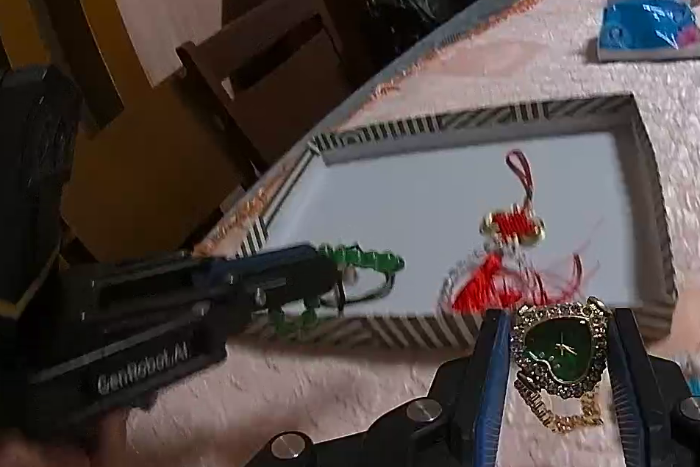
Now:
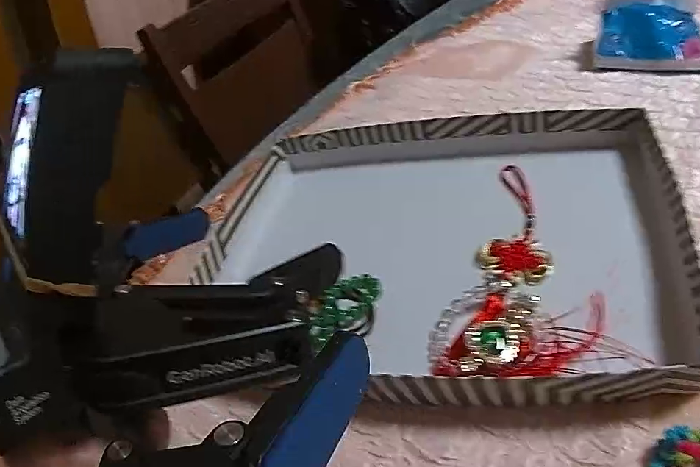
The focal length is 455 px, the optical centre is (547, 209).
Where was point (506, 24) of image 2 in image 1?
[520, 24]
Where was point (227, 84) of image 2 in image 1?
[264, 93]
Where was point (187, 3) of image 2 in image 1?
[222, 20]
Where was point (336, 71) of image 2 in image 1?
[366, 76]
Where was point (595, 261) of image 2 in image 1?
[582, 226]
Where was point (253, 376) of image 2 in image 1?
moved
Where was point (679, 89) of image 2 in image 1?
[674, 74]
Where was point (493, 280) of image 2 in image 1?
[492, 244]
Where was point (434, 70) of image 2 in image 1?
[453, 71]
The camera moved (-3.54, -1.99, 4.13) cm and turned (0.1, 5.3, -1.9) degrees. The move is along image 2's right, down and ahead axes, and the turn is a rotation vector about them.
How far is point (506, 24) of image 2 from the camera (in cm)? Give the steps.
In image 1: (520, 24)
Lens distortion: too large to triangulate
Depth ~ 63.2 cm
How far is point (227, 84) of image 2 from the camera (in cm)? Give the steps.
In image 1: (264, 93)
Lens distortion: too large to triangulate
Depth ~ 65.2 cm
